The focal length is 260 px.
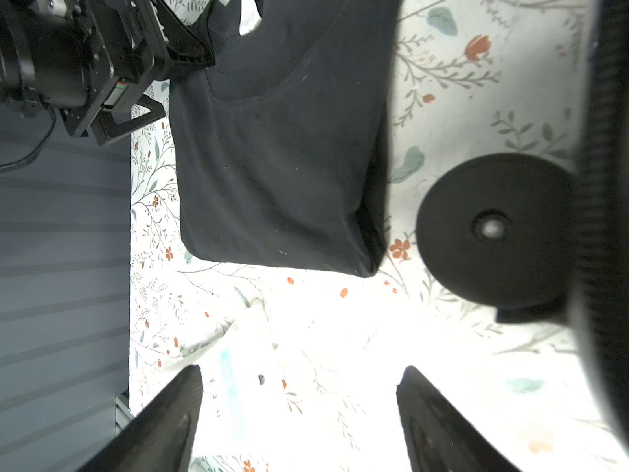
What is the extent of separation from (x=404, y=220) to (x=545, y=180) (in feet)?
0.244

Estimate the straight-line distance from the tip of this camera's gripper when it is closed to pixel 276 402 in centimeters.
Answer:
16.3

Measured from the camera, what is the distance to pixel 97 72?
178 millimetres

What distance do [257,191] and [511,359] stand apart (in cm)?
18.5

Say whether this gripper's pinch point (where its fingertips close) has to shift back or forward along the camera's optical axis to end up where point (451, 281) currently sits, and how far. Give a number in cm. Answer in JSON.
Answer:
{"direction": "forward", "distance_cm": 1.8}

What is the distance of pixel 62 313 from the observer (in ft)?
1.240

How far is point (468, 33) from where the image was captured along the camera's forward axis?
0.147m

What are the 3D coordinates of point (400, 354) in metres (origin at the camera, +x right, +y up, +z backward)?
(0.053, -0.069, -0.171)

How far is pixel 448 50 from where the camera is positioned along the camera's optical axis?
15.3cm

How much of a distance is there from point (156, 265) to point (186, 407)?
12.92 inches

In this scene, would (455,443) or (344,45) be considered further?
(344,45)

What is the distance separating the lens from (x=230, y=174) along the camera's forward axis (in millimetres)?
226

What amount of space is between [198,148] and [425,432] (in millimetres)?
262

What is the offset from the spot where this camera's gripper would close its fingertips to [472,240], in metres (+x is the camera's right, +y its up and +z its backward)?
(0.070, 0.047, -0.015)

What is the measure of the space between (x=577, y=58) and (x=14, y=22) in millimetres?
303

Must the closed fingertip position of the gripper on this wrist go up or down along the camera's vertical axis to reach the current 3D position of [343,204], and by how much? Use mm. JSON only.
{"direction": "up", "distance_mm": 66}

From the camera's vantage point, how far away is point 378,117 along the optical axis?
0.161 meters

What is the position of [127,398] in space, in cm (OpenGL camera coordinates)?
(-31.7, -25.6, -43.4)

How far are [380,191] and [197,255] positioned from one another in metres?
0.192

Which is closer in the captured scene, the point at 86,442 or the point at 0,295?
the point at 0,295

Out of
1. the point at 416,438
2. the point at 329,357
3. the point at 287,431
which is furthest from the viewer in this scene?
the point at 287,431

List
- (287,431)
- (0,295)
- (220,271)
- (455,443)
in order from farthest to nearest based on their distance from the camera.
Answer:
(0,295) > (220,271) > (287,431) > (455,443)

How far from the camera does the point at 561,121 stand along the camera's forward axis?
5.02 inches

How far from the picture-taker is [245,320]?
252mm

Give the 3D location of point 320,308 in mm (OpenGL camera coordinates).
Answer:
(4, -52, -205)

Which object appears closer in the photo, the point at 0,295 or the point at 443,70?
the point at 443,70

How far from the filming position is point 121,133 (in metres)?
0.264
